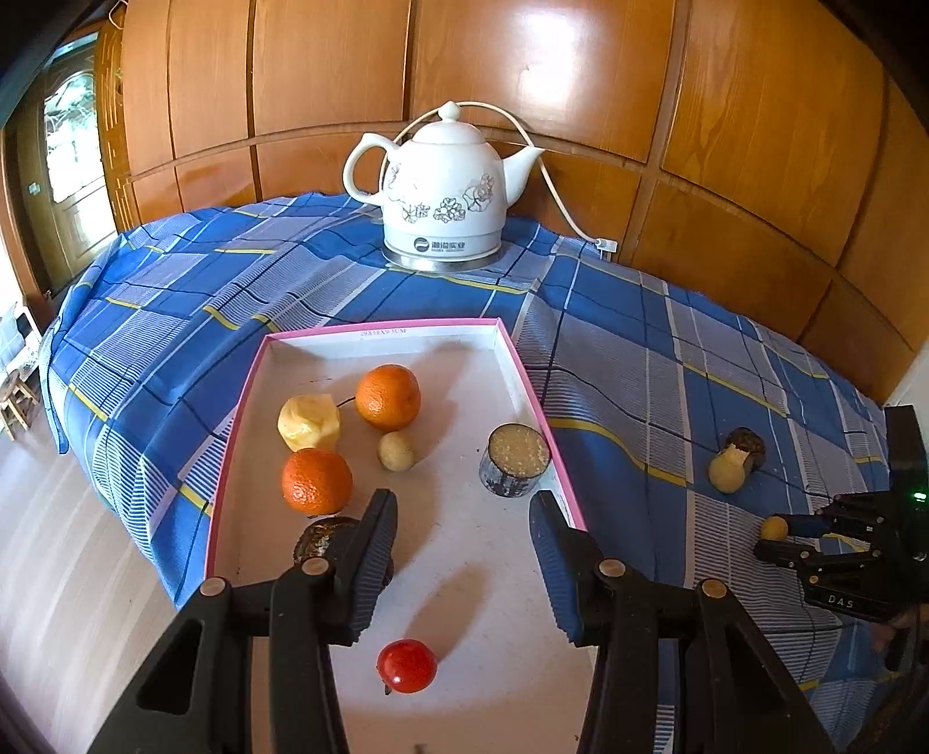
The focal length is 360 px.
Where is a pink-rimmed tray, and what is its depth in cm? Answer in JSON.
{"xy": [518, 374], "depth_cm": 23.5}
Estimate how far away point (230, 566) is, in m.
0.145
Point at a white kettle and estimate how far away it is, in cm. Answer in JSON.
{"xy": [439, 192], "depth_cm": 32.0}
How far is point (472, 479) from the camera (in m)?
0.208
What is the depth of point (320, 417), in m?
0.196
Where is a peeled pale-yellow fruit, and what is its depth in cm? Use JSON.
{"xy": [308, 422], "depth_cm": 19.1}
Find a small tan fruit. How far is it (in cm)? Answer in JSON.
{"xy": [396, 451], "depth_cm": 19.4}
